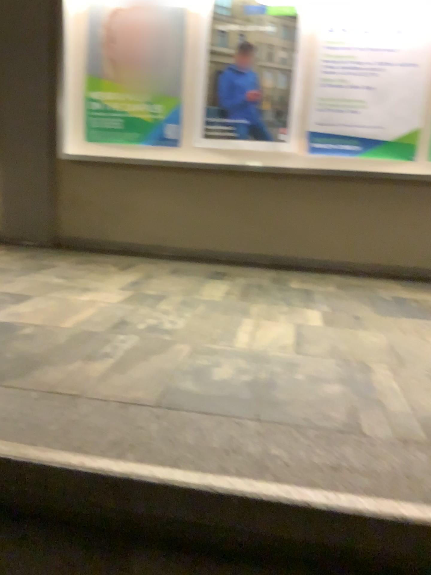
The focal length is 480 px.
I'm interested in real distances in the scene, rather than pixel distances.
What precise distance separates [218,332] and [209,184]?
2.22 meters

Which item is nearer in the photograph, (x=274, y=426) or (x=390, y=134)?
(x=274, y=426)

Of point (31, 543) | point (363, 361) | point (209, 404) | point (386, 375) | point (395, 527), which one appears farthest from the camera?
point (363, 361)

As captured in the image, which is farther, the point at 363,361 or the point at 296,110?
the point at 296,110

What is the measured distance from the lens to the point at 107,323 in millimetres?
2094

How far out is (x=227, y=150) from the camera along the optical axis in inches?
152

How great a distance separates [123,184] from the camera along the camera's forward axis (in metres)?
4.18

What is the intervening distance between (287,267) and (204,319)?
186cm

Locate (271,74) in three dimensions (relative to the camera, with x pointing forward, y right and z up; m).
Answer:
(3.77, 0.45, 1.62)

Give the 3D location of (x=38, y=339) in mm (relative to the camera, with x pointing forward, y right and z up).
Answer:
(1811, -663, -218)

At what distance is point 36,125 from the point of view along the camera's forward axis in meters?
4.12

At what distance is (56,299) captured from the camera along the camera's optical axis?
94.9 inches

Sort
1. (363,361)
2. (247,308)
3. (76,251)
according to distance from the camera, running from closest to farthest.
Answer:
(363,361) < (247,308) < (76,251)

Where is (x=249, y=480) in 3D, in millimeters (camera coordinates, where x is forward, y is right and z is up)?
(1012, 72, -418)

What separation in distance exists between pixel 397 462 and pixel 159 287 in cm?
197

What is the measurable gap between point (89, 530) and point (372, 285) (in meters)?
2.77

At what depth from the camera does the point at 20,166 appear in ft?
13.5

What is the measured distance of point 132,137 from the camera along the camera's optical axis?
409 cm

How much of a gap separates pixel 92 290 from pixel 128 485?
5.81 feet

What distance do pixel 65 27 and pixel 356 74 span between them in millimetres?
2364

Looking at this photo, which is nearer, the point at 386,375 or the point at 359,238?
the point at 386,375

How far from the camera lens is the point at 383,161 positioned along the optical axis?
3.66 meters

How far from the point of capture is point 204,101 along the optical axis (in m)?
3.92
